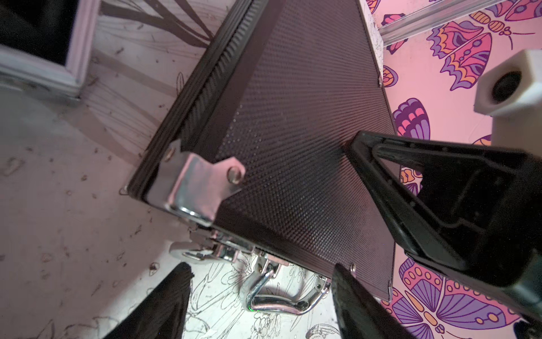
- how much further forward from the gripper tips to the handle
- 27 mm
- You're looking through the wrist camera. How would you move to aim straight at the large dark-grey ribbed case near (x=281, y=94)?
(A) right by 9 mm, up by 76 mm
(B) right by 9 mm, down by 76 mm
- A
- How far should the end effector advance along its axis to be level with the large dark-grey ribbed case?
(A) 55 mm
(B) 29 mm
- B
- Relative to the gripper's current aim, how far over and up or down is the handle?
(A) right by 2 mm, up by 71 mm
(B) right by 2 mm, down by 71 mm
- B
